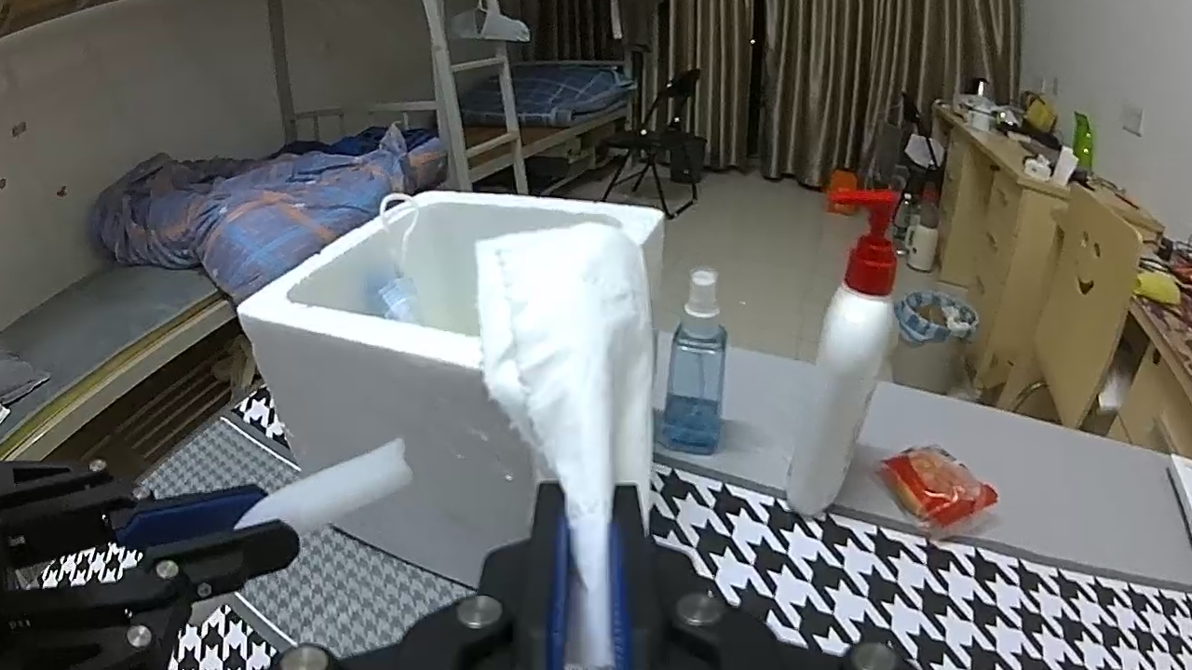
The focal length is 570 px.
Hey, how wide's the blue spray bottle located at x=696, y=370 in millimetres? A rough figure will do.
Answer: About 36 millimeters
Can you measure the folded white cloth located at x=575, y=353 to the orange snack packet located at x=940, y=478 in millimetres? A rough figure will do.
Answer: About 316 millimeters
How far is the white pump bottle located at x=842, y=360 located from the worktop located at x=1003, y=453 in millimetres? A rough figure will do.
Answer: About 228 millimeters
